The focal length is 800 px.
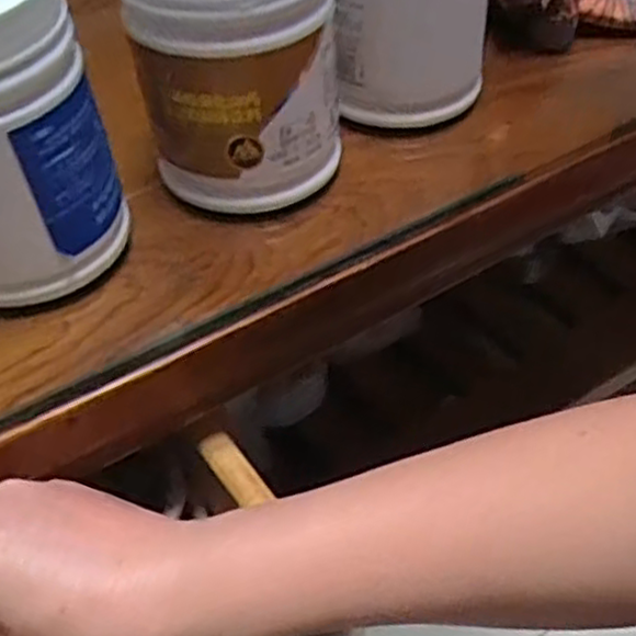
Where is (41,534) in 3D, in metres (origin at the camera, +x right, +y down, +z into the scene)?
(-0.098, 0.077, 0.285)

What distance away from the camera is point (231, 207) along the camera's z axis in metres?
0.38

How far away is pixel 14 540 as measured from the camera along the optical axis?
0.28 m

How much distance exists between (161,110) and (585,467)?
0.771 feet

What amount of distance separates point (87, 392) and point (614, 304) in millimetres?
658

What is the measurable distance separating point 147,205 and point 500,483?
0.23m

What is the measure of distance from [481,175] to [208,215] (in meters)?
0.14

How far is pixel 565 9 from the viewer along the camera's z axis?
475 millimetres

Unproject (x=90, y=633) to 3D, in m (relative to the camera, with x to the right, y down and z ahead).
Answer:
(-0.078, 0.108, 0.269)

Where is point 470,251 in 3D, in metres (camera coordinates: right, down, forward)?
(0.079, -0.033, 0.414)

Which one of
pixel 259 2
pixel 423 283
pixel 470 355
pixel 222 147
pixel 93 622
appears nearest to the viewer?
pixel 93 622

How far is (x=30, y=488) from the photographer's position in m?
0.30

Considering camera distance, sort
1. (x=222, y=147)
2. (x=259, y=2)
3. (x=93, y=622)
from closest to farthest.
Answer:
1. (x=93, y=622)
2. (x=259, y=2)
3. (x=222, y=147)

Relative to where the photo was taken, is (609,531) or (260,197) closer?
(609,531)

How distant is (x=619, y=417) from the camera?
0.25m

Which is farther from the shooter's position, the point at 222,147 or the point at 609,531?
the point at 222,147

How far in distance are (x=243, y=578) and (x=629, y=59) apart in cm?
38.6

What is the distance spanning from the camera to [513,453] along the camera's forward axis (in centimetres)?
25.7

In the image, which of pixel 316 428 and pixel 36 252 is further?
pixel 316 428

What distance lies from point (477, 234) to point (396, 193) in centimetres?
4.6

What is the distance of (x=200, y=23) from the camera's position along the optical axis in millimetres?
324

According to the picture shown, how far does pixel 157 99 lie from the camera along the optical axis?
0.36 metres

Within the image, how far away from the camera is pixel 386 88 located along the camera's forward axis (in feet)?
1.36
